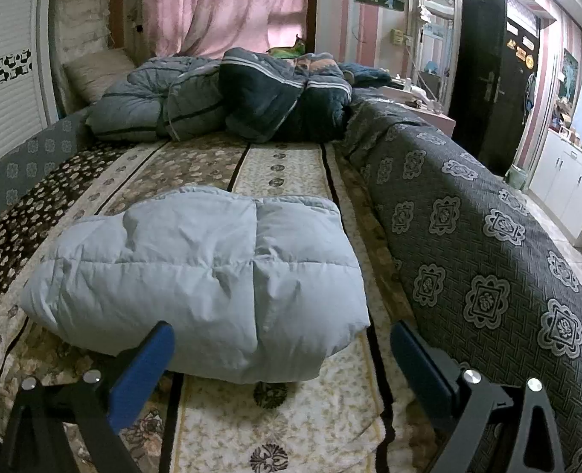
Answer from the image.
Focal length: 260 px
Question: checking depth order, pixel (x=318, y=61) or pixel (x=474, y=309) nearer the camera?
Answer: pixel (x=474, y=309)

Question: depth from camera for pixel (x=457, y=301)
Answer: 11.0 inches

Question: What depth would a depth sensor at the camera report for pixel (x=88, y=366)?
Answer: 10.5 inches

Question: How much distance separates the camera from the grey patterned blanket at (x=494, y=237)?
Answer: 9.8 inches

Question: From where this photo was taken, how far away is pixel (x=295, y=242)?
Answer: 12.2 inches

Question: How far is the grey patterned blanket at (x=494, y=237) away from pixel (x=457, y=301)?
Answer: 3.7 inches

